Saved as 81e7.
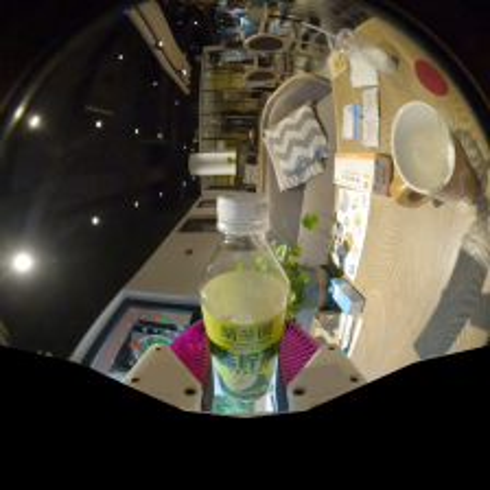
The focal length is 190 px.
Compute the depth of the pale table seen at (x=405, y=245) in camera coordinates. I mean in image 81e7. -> 23.4 cm
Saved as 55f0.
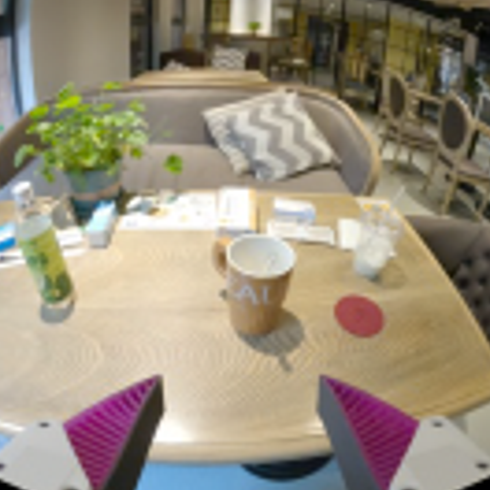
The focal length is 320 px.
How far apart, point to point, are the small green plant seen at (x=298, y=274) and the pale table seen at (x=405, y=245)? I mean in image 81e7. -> 28.8 cm
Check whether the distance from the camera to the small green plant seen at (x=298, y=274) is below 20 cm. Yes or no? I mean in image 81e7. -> no
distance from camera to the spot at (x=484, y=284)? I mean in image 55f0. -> 83.6 cm
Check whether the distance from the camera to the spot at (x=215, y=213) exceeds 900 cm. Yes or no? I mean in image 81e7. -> no
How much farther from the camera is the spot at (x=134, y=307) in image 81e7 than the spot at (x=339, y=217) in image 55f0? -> 100.9 cm
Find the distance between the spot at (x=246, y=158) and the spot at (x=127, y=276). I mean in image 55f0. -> 98.7 cm
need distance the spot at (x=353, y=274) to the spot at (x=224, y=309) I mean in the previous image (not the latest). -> 41.8 cm
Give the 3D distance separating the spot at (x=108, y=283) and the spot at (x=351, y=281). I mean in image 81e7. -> 280.3 cm
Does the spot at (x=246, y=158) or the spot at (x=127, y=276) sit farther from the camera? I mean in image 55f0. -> the spot at (x=246, y=158)
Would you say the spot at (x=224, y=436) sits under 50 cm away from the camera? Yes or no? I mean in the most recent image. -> yes
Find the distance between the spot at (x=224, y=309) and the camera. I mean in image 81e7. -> 9.3 cm
